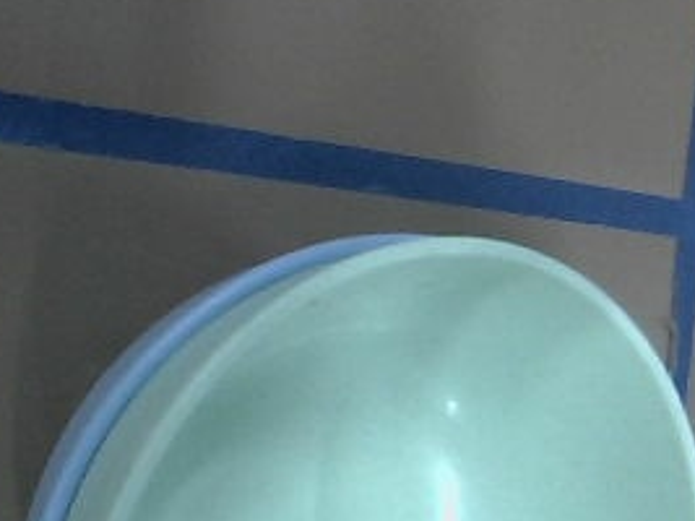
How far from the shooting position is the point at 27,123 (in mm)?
233

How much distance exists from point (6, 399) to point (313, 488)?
0.228 ft

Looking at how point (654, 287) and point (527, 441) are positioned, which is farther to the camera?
point (654, 287)

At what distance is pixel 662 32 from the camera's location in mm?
314

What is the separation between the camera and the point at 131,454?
0.184m

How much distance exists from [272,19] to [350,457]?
0.096 m

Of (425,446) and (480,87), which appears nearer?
(425,446)

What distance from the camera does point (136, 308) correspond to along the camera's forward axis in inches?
9.71

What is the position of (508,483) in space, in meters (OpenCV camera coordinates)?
(0.034, 0.047, 0.261)

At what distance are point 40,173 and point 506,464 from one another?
115 millimetres

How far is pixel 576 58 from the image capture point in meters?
0.301

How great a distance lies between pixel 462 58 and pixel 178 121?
7.3 centimetres

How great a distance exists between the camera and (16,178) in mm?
233

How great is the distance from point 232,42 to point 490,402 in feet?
0.304

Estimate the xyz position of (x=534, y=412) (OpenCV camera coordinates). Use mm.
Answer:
(38, 31, 252)

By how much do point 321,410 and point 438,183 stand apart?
0.062 metres

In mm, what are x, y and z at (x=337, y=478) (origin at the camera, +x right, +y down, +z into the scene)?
(-2, 47, 263)

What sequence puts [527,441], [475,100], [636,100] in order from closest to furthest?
[527,441]
[475,100]
[636,100]

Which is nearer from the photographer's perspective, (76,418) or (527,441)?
(76,418)

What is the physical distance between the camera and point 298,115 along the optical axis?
26.3 centimetres

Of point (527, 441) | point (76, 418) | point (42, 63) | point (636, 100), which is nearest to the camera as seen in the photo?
point (76, 418)

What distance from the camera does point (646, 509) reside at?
9.78 inches

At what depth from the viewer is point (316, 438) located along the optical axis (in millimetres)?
259
